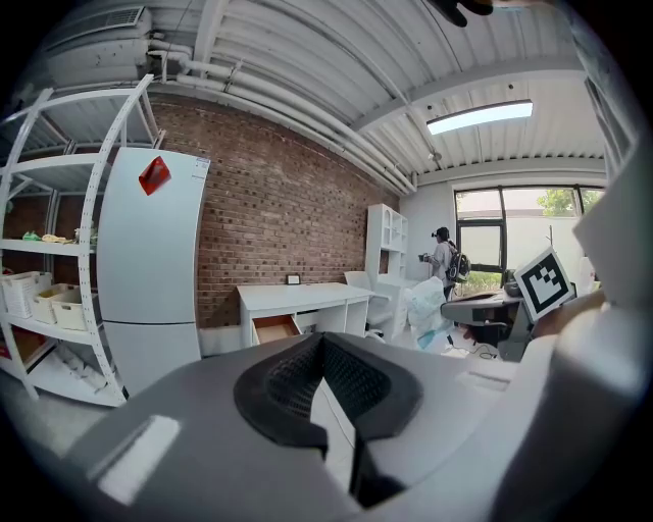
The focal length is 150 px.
z offset the spot at (334, 188) from the spot at (204, 322): 88 centimeters
nearer the camera, the spot at (411, 258) or the spot at (424, 340): the spot at (424, 340)
spatial distance the spot at (424, 340) to the spot at (204, 322): 158 centimeters
Euclidean distance the spot at (411, 258) to the spot at (232, 247): 320 centimeters
